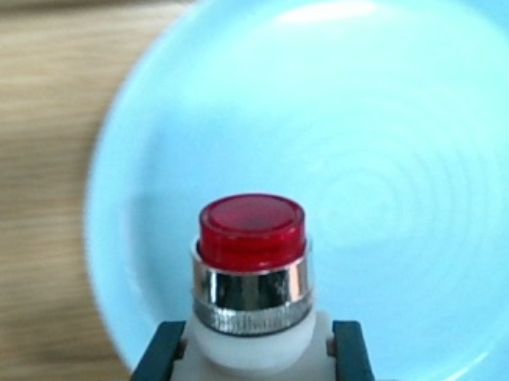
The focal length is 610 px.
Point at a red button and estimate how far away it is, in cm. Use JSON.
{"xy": [250, 230], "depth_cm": 12.6}
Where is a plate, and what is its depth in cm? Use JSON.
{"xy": [378, 85], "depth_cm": 22.4}
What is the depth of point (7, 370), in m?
0.22
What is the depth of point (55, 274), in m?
0.22
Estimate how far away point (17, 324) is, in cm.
21.9
